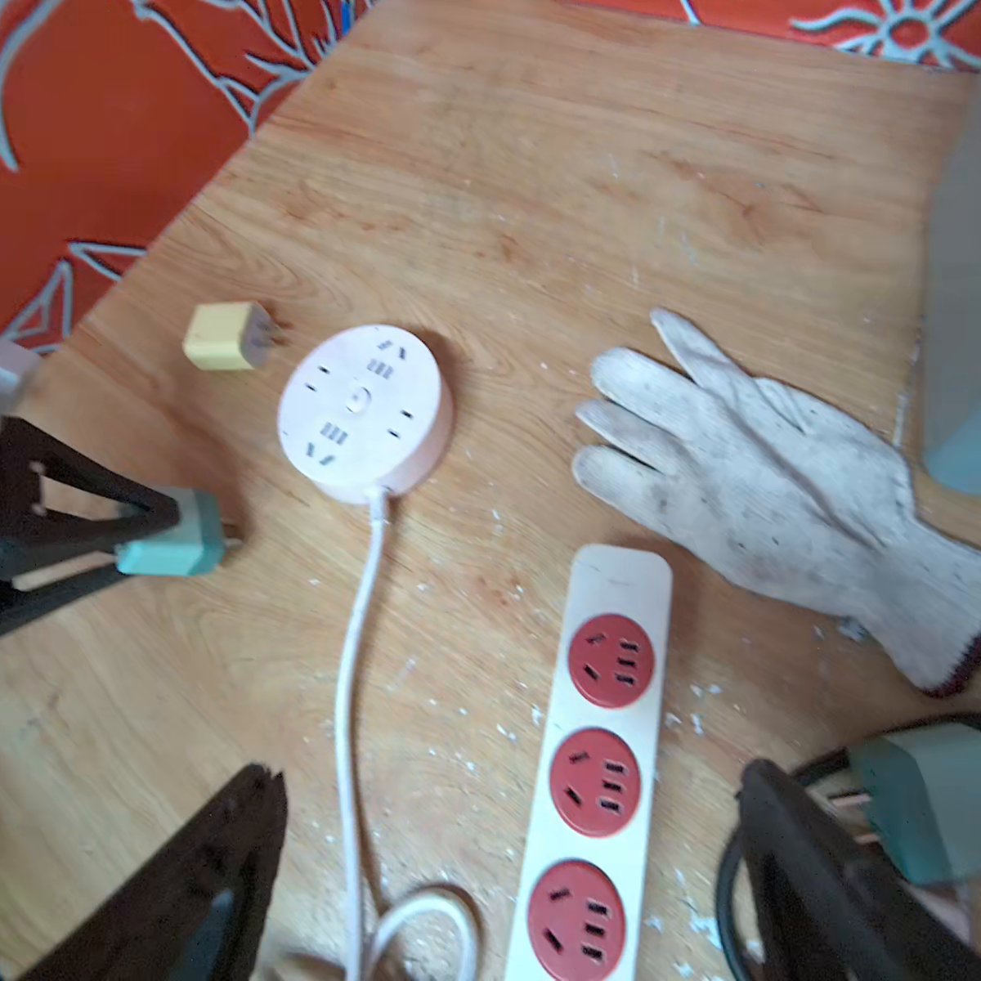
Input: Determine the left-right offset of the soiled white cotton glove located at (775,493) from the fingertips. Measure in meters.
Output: Right by 0.126 m
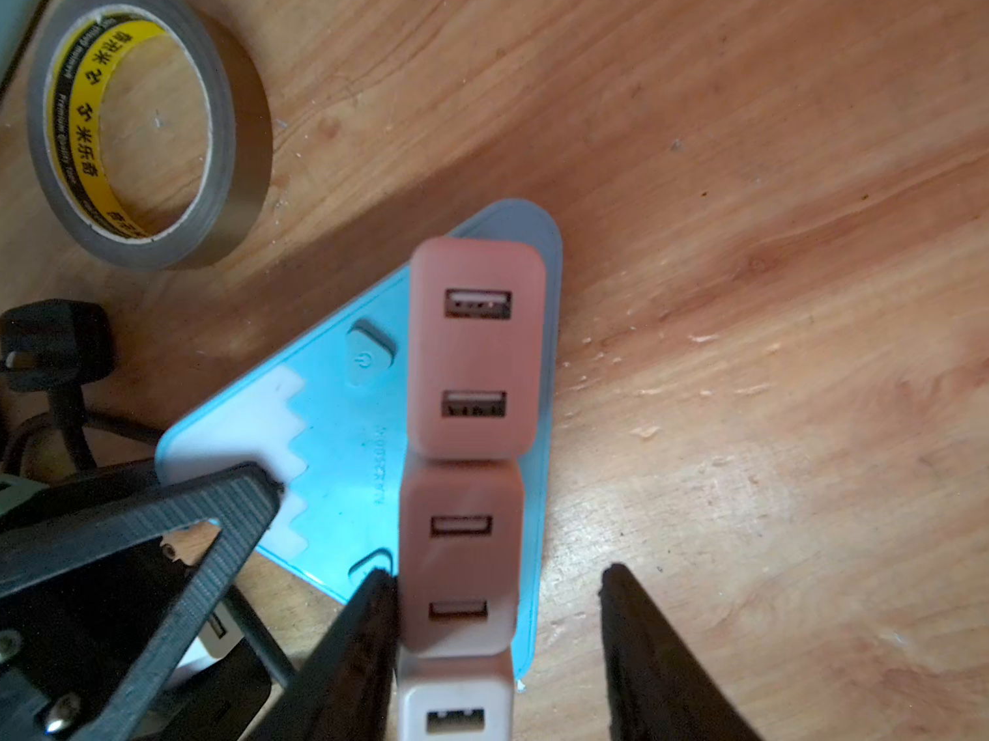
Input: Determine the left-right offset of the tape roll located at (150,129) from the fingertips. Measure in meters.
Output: Left by 0.148 m
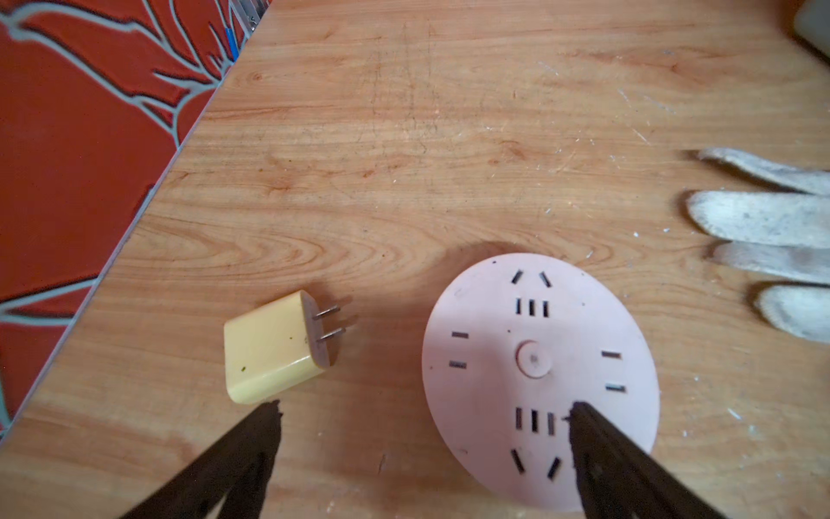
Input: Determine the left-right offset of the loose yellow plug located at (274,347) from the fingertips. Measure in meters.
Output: Left by 0.073 m
